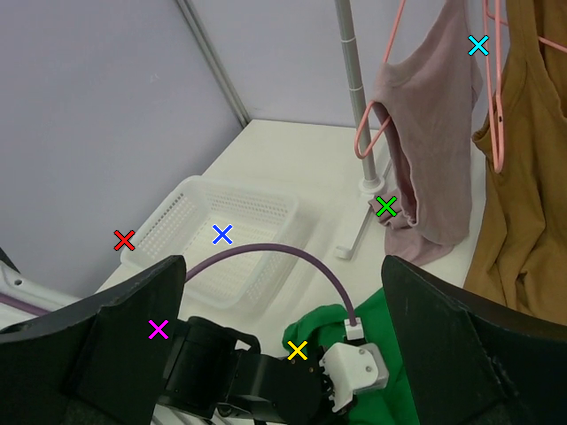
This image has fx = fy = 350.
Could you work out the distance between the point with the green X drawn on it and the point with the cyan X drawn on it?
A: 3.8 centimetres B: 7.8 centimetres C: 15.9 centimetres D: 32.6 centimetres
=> D
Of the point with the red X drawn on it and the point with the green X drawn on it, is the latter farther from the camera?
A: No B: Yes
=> A
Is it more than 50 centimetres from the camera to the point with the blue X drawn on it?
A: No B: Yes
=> B
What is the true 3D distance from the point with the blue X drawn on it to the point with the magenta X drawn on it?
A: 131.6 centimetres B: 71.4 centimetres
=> B
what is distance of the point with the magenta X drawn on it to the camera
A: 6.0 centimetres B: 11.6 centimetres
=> B
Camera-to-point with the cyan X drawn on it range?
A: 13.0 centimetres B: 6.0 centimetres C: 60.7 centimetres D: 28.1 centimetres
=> C
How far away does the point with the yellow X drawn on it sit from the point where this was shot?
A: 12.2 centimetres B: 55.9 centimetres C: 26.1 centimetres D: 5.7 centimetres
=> B
